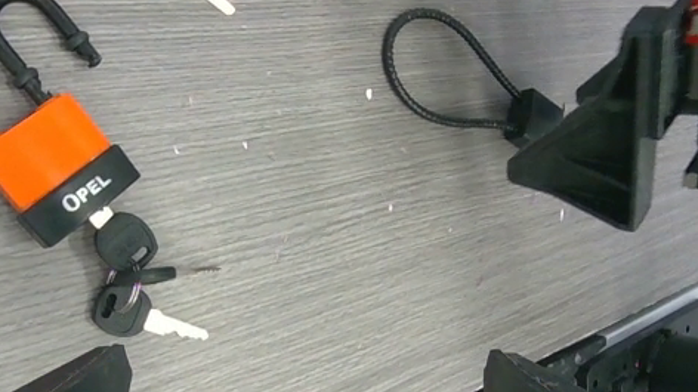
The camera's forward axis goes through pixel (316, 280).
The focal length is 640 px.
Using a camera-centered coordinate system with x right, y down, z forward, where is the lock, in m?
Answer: [-0.096, -0.043, 0.232]
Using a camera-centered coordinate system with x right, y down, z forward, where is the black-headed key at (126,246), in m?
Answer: [-0.076, -0.014, 0.256]
